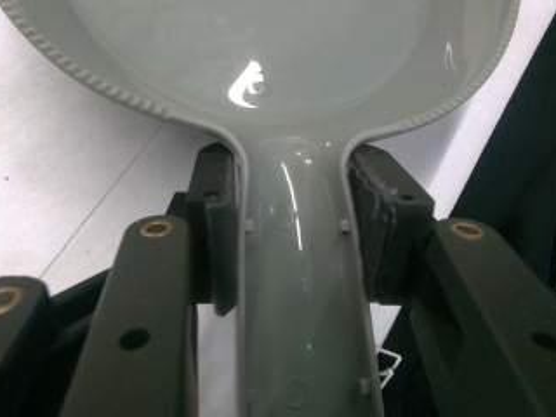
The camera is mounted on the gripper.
What is the distance between the camera and the point at <30, 84>? Reply in plain English.
Answer: It's about 12.9 cm away.
What is the distance between the camera and the point at <52, 304>? Reply in plain English.
Answer: It's about 6.3 cm away.
What is the distance between the camera and the point at <487, 56>? Reply in plain English.
Answer: It's about 12.0 cm away.
